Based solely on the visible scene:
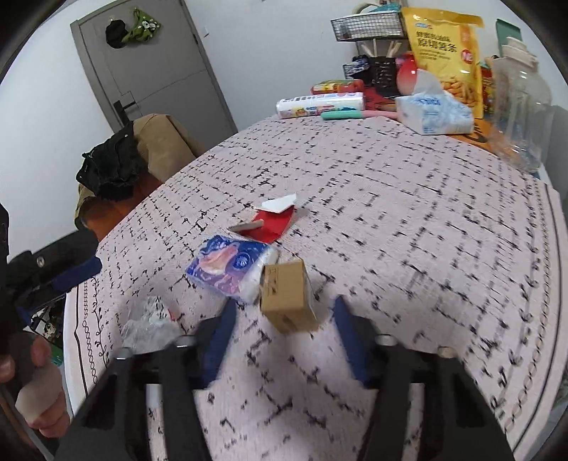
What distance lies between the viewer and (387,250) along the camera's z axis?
0.548 feet

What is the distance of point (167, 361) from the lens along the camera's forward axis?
0.063m

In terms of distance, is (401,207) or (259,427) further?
(401,207)

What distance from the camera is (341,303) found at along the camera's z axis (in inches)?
4.23

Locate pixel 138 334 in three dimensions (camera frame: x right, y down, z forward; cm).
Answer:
(-12.4, 7.8, 14.4)

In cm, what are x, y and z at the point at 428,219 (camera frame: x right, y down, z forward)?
(13.8, -2.3, 17.4)

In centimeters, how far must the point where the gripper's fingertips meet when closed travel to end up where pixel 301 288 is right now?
1.9

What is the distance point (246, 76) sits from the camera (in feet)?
3.636

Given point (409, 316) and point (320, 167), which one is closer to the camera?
point (409, 316)

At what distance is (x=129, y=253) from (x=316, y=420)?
1.063ft

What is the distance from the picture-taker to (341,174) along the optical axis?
252 millimetres

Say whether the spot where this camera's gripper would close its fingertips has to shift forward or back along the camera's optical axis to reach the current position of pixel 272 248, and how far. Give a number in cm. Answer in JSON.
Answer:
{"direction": "forward", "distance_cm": 5.6}

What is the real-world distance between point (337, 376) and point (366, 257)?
96mm

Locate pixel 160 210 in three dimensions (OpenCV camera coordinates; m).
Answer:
(-0.212, -0.057, 0.330)

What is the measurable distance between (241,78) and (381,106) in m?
1.226

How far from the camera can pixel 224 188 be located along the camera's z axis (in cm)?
30.4

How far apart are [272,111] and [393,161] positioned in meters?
1.246

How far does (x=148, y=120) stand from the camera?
530mm

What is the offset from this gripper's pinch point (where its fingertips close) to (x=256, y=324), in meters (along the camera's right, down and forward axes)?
(-0.022, 0.025, 0.027)

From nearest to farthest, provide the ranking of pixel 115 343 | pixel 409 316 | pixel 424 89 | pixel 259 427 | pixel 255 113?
pixel 259 427 → pixel 409 316 → pixel 115 343 → pixel 424 89 → pixel 255 113

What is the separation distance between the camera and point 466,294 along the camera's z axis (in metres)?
0.119

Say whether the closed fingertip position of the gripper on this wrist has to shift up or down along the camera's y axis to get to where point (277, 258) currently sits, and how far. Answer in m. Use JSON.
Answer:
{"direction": "up", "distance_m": 0.023}

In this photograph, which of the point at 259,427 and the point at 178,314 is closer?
the point at 259,427

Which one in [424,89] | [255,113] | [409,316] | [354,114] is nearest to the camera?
[409,316]

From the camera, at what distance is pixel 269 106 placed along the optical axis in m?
1.194

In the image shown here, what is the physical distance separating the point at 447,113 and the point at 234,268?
402mm
